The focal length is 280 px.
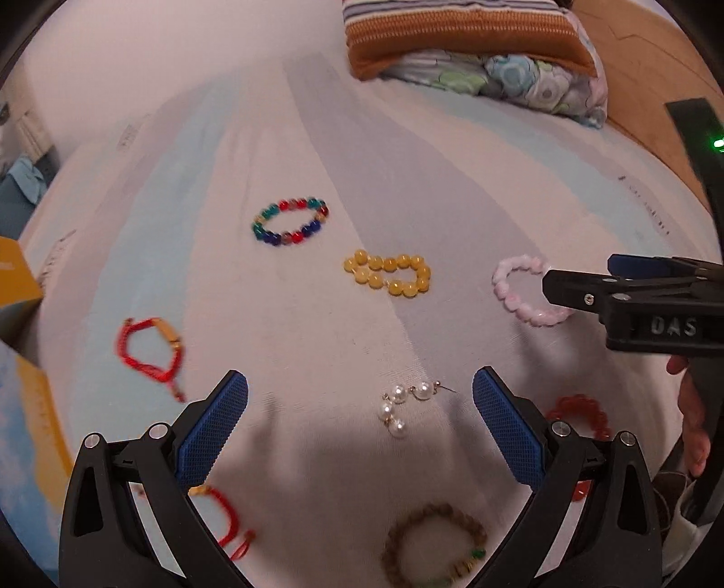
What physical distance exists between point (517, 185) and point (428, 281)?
19.6 centimetres

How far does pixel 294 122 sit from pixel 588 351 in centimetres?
50.9

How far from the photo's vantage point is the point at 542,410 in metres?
0.138

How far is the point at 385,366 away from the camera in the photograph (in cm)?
15.9

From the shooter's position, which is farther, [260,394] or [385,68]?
[385,68]

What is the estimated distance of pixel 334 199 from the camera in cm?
25.0

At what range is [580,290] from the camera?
0.336 ft

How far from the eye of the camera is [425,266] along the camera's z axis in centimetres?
19.3

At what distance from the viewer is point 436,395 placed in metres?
0.149

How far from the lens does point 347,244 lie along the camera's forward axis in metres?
0.215

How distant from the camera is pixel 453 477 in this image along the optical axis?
0.400 feet

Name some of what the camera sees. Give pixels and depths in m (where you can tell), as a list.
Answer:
- striped bedspread (316,149): 0.323 m
- pink bracelet (527,289)
- brown bead bracelet (434,549)
- yellow bead bracelet (388,273)
- wooden headboard (642,68)
- pearl earrings (398,392): 0.147 m

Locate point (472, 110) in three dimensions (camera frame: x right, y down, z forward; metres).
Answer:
(0.228, -0.382, 0.440)

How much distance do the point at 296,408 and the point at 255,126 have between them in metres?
0.478

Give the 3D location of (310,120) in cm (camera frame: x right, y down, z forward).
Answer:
(-8.5, -30.0, 39.9)

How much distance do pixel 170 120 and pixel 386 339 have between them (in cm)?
84.2

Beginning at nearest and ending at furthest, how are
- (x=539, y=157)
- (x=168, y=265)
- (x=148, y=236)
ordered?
1. (x=168, y=265)
2. (x=148, y=236)
3. (x=539, y=157)

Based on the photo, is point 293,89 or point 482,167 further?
point 293,89
